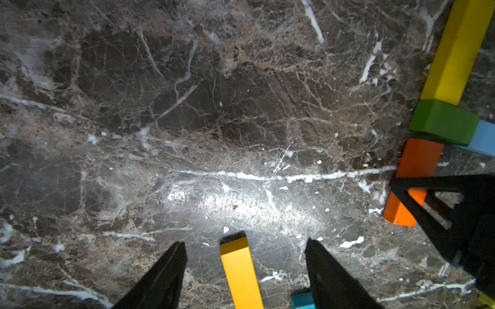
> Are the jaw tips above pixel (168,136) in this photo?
No
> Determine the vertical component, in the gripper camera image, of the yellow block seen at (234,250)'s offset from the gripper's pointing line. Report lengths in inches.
2.8 inches down
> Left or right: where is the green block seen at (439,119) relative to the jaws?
Right
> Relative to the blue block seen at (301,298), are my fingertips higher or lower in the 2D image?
Higher
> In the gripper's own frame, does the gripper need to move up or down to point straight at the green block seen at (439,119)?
Up
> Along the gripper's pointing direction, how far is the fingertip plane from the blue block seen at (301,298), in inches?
1.8 inches
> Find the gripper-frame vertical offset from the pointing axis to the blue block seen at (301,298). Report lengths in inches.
5.8 inches down
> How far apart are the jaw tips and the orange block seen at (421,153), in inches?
8.1 inches
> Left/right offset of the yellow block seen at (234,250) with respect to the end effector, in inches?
0.3 inches to the left
